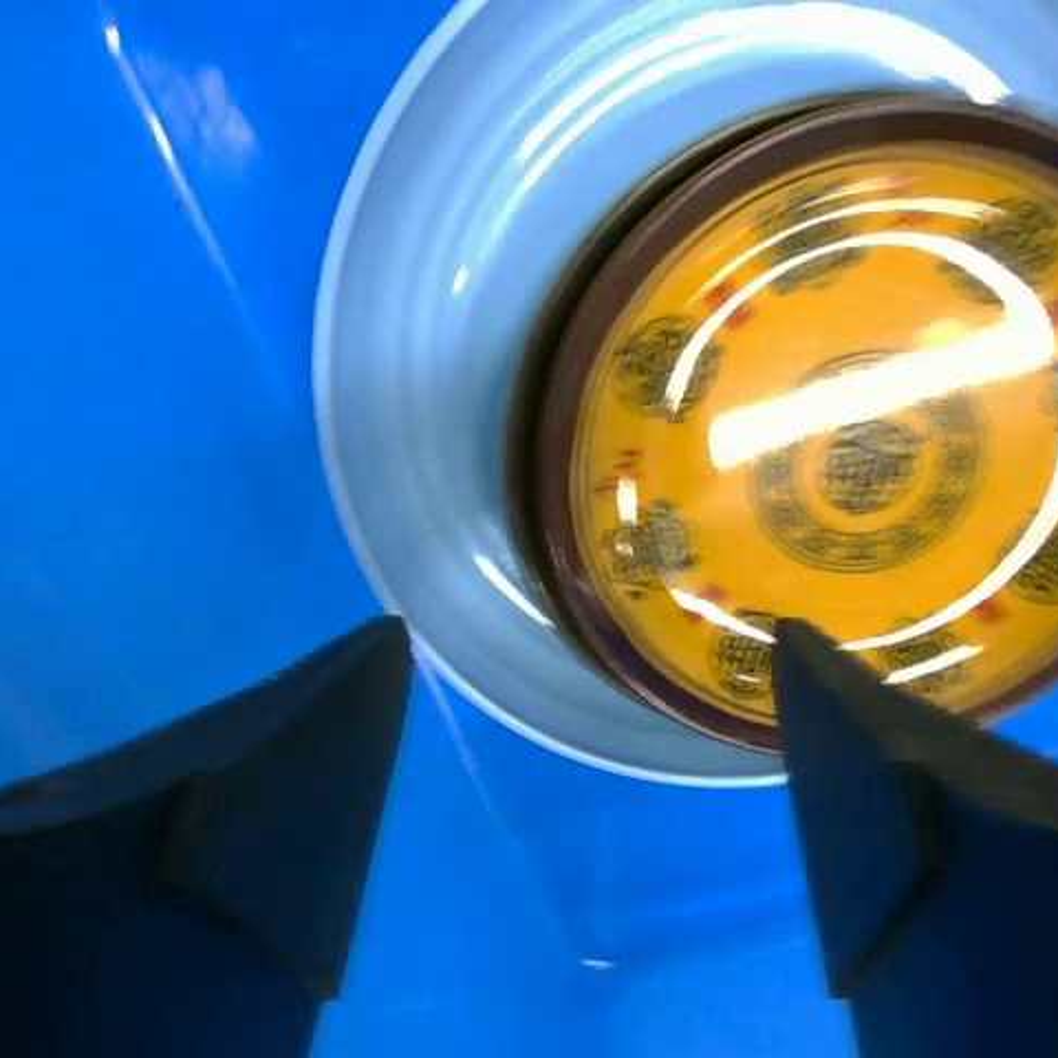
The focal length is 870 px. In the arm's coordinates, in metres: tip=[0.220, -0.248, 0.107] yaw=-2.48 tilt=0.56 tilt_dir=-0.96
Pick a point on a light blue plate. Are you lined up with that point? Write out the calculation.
Light blue plate: pixel (534, 109)
Spot straight below the gripper: (603, 537)
Gap right in the picture ≈ -0.011 m
Gap up in the picture ≈ 0.088 m
Picture right, in the arm's axes = (cos(yaw), sin(yaw)) = (cos(-2.48), sin(-2.48)) = (-0.789, -0.614)
Picture up, in the arm's axes = (-sin(yaw), cos(yaw)) = (0.614, -0.789)
Move = gap right × picture right + gap up × picture up = -0.011 × (-0.789, -0.614) + 0.088 × (0.614, -0.789) = (0.063, -0.063) m
Goal = tip + move = (0.220, -0.248) + (0.063, -0.063) = (0.283, -0.311) m
Distance to move = √(0.063² + (-0.063)²) = 0.089 m
Lined up (within 0.02 m)? 0.089 ≥ 0.02, so no
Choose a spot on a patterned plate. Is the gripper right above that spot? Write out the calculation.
Patterned plate: pixel (878, 391)
Spot straight below the gripper: (603, 537)
Gap right in the picture ≈ 0.063 m
Gap up in the picture ≈ 0.032 m
Picture right, in the arm's axes = (cos(yaw), sin(yaw)) = (cos(-2.48), sin(-2.48)) = (-0.789, -0.614)
Picture up, in the arm's axes = (-sin(yaw), cos(yaw)) = (0.614, -0.789)
Move = gap right × picture right + gap up × picture up = 0.063 × (-0.789, -0.614) + 0.032 × (0.614, -0.789) = (-0.030, -0.064) m
Goal = tip + move = (0.220, -0.248) + (-0.030, -0.064) = (0.190, -0.312) m
Distance to move = √((-0.030)² + (-0.064)²) = 0.071 m
Lined up (within 0.02 m)? 0.071 ≥ 0.02, so no
